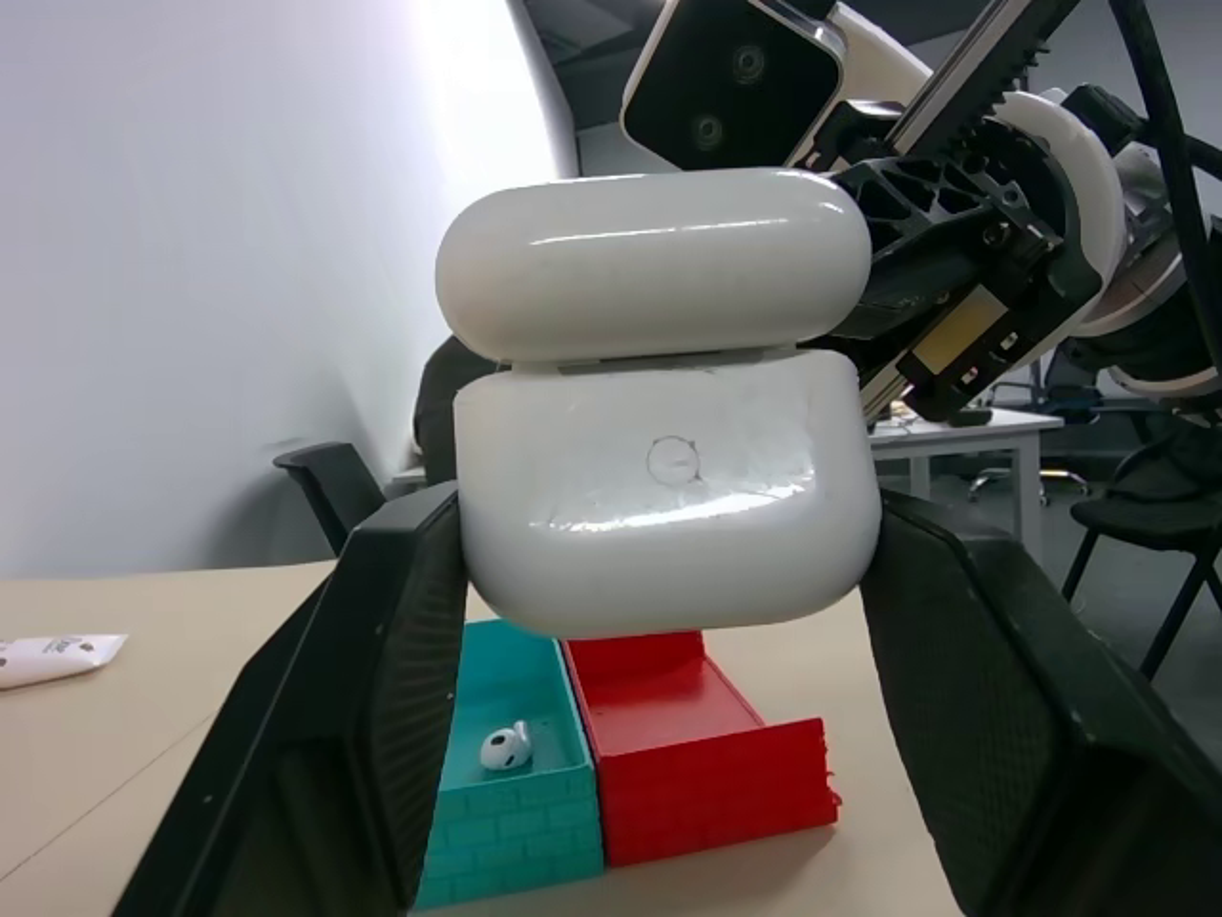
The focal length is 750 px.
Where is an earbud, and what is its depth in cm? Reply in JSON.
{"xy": [506, 749], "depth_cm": 29.9}
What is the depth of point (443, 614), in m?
0.085
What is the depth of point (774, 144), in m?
0.183
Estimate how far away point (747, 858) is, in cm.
23.6
